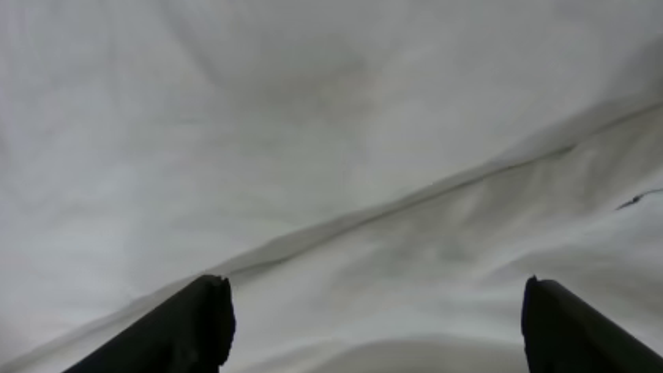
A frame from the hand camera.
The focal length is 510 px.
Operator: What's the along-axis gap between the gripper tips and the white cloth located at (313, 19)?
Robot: Something like 123 mm.
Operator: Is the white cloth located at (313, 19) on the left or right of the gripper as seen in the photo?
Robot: Left!
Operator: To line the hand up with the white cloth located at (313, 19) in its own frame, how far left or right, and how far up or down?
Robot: Go 25 mm to the left and 22 mm up.
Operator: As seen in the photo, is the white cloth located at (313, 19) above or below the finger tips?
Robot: The white cloth located at (313, 19) appears above the finger tips in the photo.
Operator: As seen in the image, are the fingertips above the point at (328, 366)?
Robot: Yes.
